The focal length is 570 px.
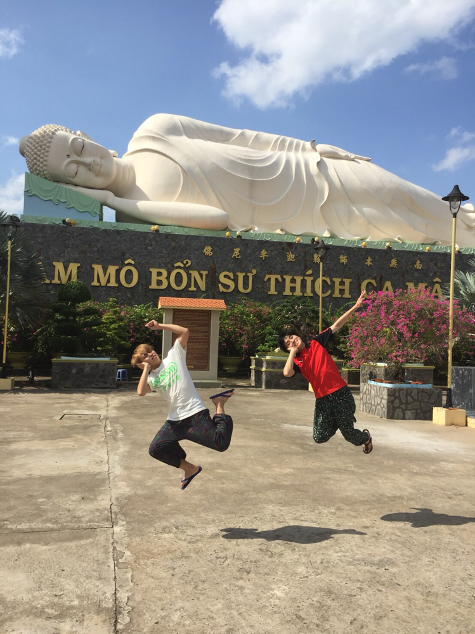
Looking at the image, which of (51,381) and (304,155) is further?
(304,155)

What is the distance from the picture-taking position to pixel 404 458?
17.3 feet

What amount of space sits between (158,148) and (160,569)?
1390 centimetres

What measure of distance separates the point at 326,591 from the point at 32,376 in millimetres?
9429

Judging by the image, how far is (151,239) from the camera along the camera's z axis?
14.1m

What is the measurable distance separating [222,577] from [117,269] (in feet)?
39.3

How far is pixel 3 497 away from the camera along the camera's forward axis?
3.77 meters

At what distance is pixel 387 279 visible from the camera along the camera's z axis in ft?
50.6

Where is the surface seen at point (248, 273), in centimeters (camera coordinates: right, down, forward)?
(28, -112, 1463)

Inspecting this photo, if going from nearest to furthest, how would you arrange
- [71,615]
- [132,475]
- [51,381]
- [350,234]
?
[71,615] → [132,475] → [51,381] → [350,234]

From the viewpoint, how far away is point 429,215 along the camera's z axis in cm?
1691

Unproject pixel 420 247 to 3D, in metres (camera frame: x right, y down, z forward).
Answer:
(5.14, -1.95, 15.86)

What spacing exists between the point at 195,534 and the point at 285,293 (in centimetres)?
1190

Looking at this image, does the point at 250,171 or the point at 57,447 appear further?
the point at 250,171

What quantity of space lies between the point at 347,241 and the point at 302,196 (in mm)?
1911

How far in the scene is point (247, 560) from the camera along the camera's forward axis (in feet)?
9.30

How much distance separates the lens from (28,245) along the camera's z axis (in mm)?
11227

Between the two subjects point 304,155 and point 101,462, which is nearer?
point 101,462

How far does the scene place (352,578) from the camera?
2654 mm

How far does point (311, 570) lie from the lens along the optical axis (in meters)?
2.74

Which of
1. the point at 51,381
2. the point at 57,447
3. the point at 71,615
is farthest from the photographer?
the point at 51,381

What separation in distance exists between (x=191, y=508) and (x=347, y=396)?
1.28 m

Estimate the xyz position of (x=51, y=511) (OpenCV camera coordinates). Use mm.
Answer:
(-1156, 1209, 3508)
